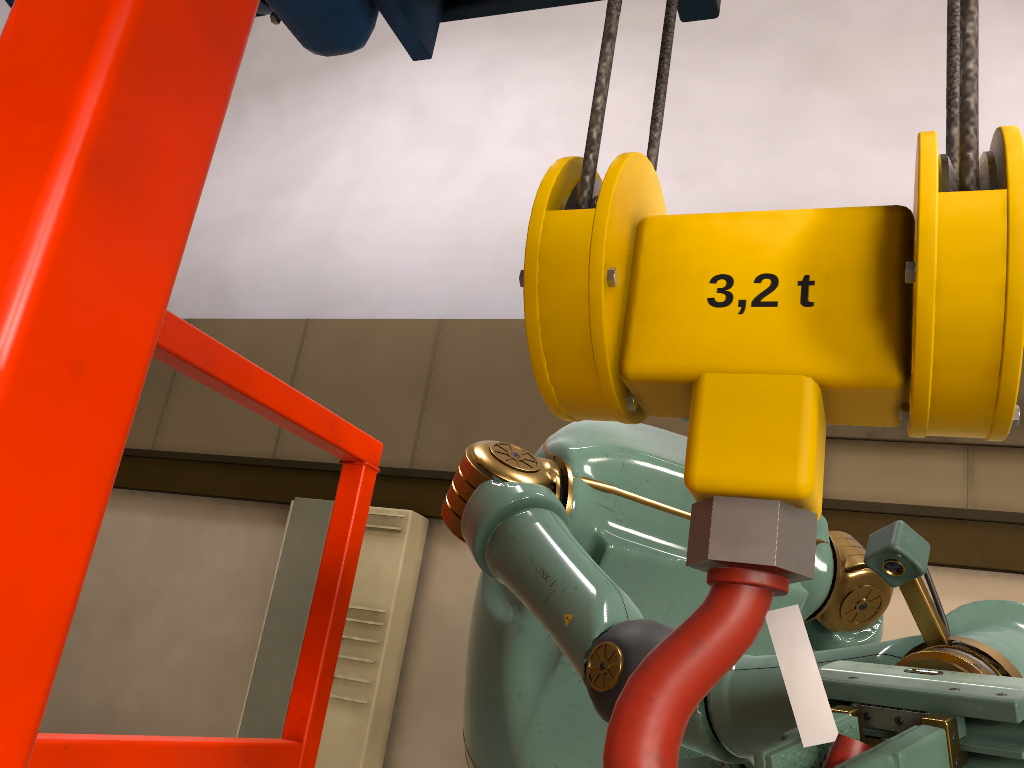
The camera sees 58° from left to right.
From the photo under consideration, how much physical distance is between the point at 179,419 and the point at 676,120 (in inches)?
70.89

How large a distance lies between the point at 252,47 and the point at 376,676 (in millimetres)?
2425

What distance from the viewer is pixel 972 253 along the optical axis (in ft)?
1.257

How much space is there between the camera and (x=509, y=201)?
2794 mm

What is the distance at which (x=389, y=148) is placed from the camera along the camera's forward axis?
3.045 m

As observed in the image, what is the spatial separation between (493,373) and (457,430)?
0.190 meters

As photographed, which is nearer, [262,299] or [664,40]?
[664,40]

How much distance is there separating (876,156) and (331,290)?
5.385ft

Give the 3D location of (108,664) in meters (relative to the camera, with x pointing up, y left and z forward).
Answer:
(-0.818, 1.177, 2.678)

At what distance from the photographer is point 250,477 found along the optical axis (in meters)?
2.698

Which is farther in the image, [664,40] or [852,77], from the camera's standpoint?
[852,77]

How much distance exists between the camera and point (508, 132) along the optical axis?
113.80 inches

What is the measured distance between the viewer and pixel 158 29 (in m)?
0.169

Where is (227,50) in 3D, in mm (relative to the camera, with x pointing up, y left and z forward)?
(68, 58, 186)

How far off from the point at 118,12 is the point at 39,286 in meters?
0.052

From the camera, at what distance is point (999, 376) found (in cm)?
39.2

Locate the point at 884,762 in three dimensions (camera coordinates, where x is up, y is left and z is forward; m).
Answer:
(-0.156, -0.154, 0.380)

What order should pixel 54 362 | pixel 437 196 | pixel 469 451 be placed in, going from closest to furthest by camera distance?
pixel 54 362 → pixel 469 451 → pixel 437 196

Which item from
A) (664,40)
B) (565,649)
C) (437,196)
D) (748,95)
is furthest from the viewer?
(437,196)

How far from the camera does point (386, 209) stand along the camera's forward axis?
116.39 inches

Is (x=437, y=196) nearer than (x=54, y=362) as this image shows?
No

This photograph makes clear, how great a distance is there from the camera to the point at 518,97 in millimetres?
2927

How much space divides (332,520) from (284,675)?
144.7 centimetres
